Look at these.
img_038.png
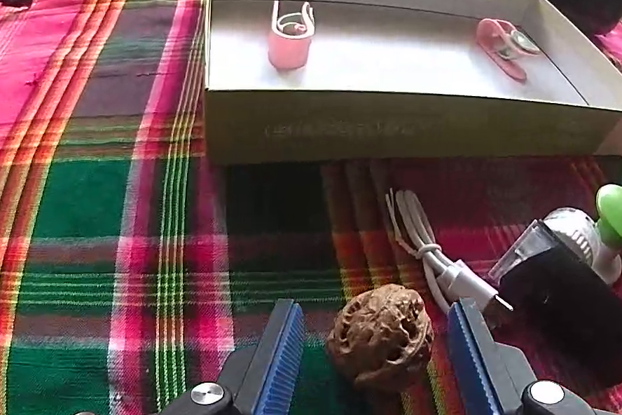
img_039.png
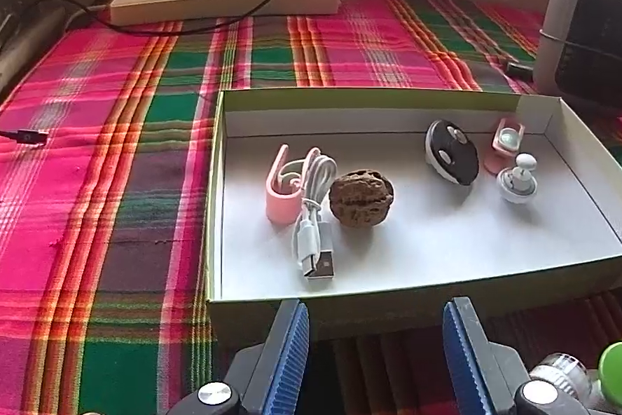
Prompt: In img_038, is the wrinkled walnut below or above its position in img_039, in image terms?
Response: below

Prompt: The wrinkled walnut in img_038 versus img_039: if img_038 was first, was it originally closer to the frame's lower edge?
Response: yes

